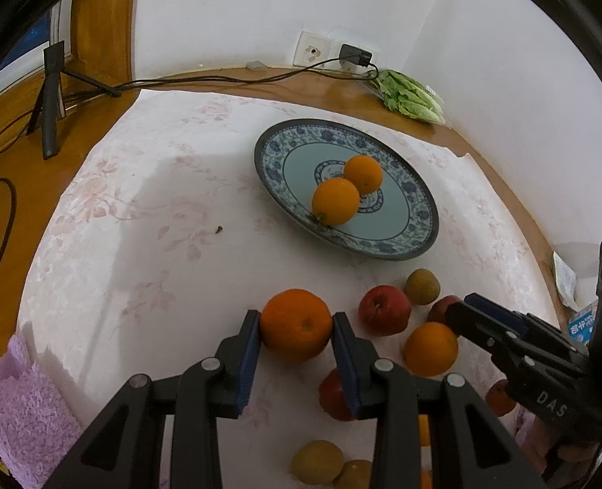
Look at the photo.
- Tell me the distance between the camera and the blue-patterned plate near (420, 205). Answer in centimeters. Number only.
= 22.1
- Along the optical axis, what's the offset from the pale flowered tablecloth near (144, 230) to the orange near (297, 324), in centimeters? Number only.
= -3.3
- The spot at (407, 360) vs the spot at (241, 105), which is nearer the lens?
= spot at (407, 360)
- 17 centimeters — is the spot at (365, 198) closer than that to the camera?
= nope
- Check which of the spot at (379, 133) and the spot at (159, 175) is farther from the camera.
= spot at (379, 133)
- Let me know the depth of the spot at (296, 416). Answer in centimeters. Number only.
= 10.3
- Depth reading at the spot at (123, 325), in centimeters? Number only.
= 10.2
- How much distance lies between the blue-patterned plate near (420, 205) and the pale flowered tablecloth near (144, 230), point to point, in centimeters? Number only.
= 23.8
